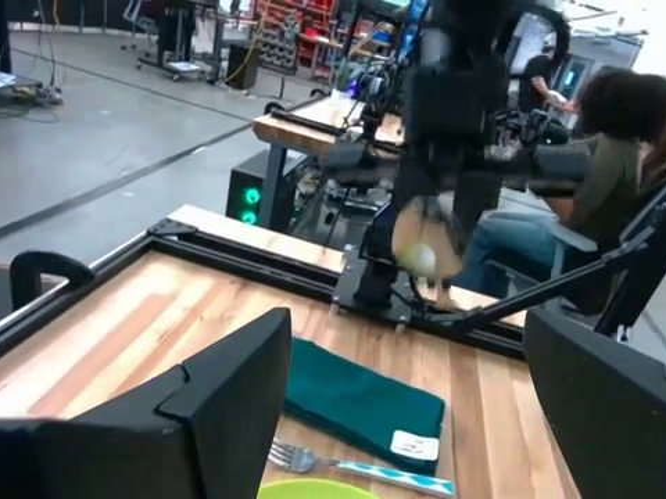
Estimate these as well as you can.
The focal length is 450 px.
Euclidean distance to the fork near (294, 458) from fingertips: 0.41 m
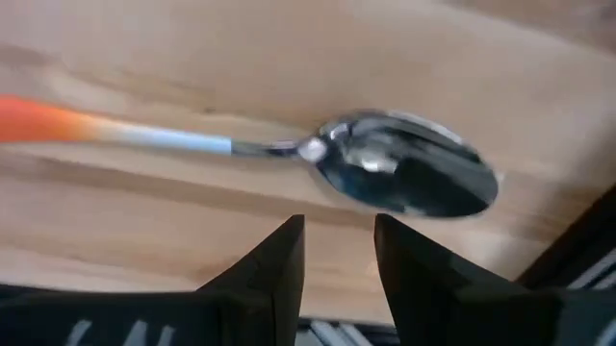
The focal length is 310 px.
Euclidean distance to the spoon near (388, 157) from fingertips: 0.03 m
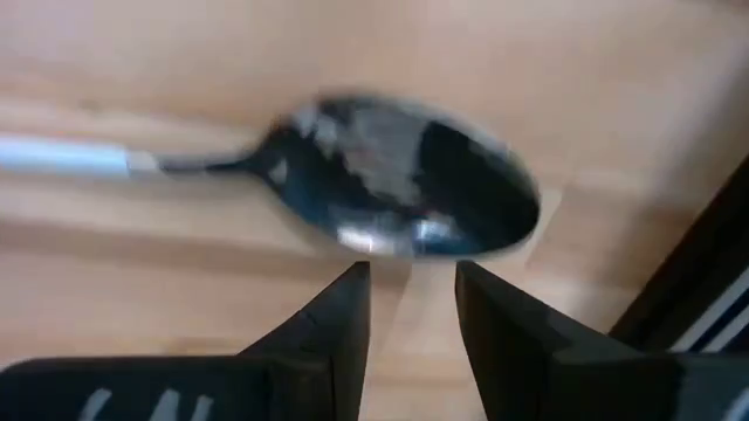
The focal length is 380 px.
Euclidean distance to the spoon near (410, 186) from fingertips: 0.03 m
